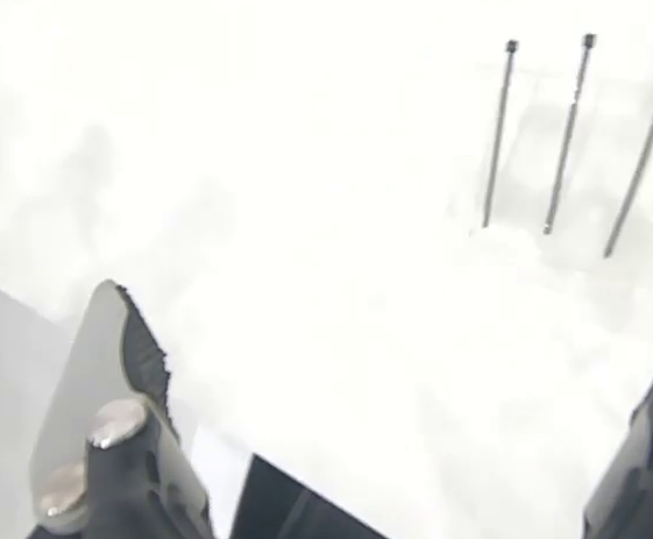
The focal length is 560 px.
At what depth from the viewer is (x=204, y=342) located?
0.398 metres

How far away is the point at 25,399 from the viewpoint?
6.533 feet

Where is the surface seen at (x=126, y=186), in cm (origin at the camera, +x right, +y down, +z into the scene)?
(-13.9, -6.1, 41.1)

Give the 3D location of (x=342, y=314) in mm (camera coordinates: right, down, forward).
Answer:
(16, 28, 330)

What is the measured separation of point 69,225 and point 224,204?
0.160m

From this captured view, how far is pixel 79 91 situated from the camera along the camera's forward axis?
418mm

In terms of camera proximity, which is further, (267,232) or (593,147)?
(267,232)

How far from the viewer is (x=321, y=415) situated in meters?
0.352

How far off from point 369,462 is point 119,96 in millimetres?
308

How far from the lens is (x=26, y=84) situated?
44.7 centimetres

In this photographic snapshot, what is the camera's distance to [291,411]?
36.5 cm

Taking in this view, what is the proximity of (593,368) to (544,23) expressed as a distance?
0.174 meters

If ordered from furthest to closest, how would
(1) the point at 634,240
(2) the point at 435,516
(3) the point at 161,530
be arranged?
(2) the point at 435,516
(1) the point at 634,240
(3) the point at 161,530

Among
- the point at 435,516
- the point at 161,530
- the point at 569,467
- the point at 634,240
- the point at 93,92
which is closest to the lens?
the point at 161,530

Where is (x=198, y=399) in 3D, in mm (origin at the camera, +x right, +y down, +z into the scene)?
(-87, 97, 411)

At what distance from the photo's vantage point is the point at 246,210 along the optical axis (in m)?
0.356

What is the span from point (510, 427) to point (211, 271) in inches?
8.78

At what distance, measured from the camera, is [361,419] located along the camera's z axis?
1.102ft

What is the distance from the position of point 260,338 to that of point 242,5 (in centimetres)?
21.2

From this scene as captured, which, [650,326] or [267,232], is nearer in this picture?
[650,326]

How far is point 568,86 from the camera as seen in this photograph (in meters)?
0.236

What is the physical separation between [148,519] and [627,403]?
25.2 centimetres

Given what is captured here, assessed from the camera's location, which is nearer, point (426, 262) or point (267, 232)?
point (426, 262)
